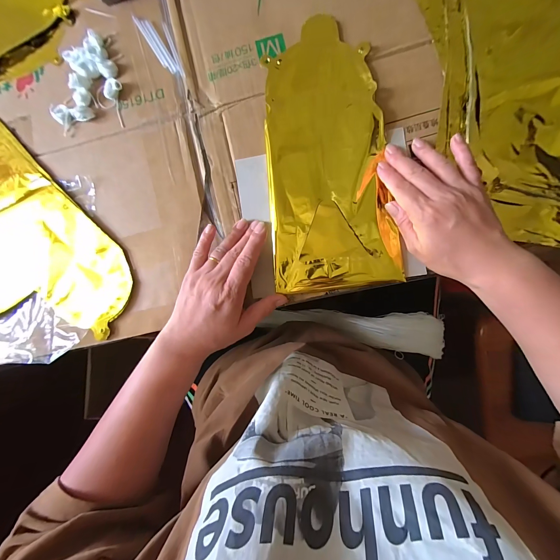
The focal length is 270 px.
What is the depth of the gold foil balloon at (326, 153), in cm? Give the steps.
Opposite edges: (310, 17), (344, 289)
Actual size: about 30.8 cm
Size in the image = sqrt((344 - 310)^2 + (289 - 17)^2) = 274 px
Depth = focal length * actual size / size in the image = 270 * 30.8 / 274 = 30.4 cm
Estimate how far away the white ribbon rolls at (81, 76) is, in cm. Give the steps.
Opposite edges: (87, 29), (87, 122)
Actual size: about 11.5 cm
Size in the image = 122 - 29 = 93 px
Depth = focal length * actual size / size in the image = 270 * 11.5 / 93 = 33.4 cm
